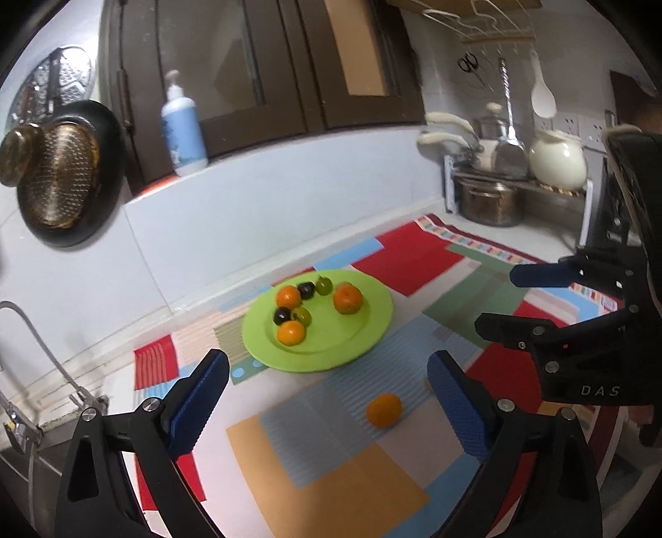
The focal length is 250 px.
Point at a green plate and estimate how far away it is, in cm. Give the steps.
Pixel: (336, 339)
Edges: (243, 340), (392, 301)
Apparent size = sqrt((392 - 243)^2 + (340 - 301)^2) = 154 px
Real size ≈ 21.4 cm
Depth = focal length * real size / apparent size = 250 * 21.4 / 154 = 34.7 cm
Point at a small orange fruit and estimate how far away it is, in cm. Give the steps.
Pixel: (290, 333)
Edges: (277, 333), (305, 333)
Apparent size = 305 - 277 = 28 px
Real size ≈ 3.7 cm
Depth = focal length * real size / apparent size = 250 * 3.7 / 28 = 33.0 cm
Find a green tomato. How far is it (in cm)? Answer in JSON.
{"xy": [325, 286], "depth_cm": 40.7}
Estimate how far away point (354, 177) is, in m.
0.481
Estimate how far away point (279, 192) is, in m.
0.415
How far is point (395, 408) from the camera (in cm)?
20.5
